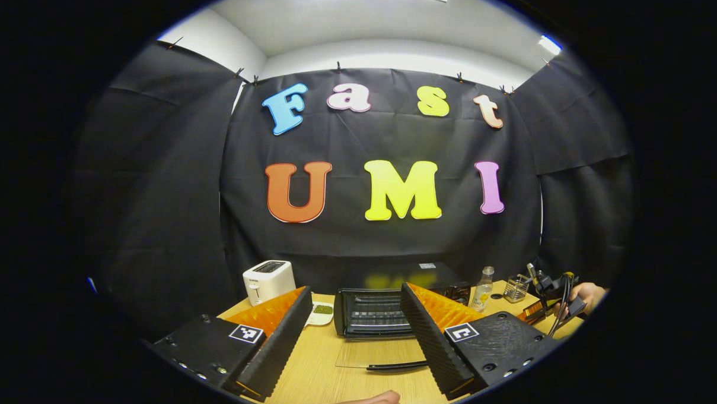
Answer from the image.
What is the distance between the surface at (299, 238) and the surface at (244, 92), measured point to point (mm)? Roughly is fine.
1004mm

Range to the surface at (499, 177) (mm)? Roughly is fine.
745mm

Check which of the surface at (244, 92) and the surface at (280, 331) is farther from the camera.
the surface at (244, 92)

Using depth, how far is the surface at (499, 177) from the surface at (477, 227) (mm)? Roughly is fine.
310mm

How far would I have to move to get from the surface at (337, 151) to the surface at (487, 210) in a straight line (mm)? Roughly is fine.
763mm

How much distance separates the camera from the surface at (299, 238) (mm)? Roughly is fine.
748mm

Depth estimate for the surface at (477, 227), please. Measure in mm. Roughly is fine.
737mm

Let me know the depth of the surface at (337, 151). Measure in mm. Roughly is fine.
820mm

